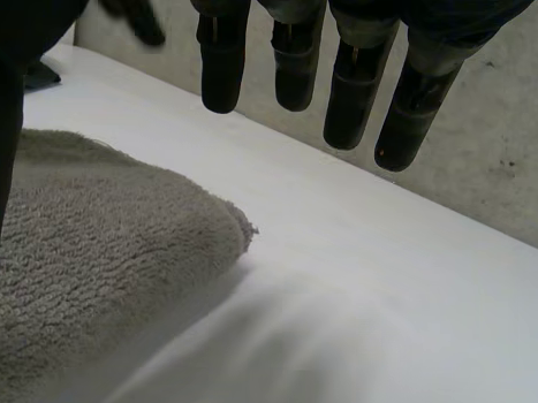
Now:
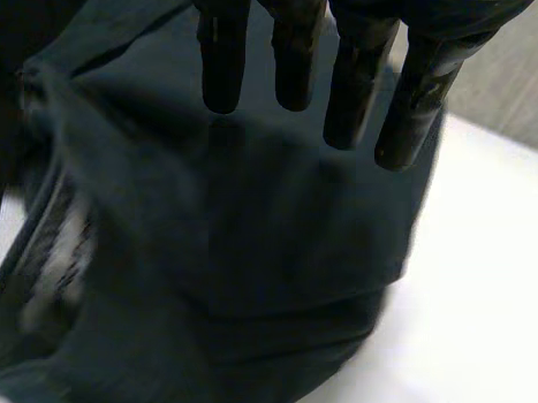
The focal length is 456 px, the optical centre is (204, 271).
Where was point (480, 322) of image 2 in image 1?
hidden
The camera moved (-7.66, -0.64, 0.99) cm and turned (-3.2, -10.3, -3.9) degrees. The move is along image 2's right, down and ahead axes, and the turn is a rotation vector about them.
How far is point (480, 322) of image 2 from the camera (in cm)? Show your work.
Match in image 1: hidden, so can't triangulate
Estimated depth: about 35.2 cm
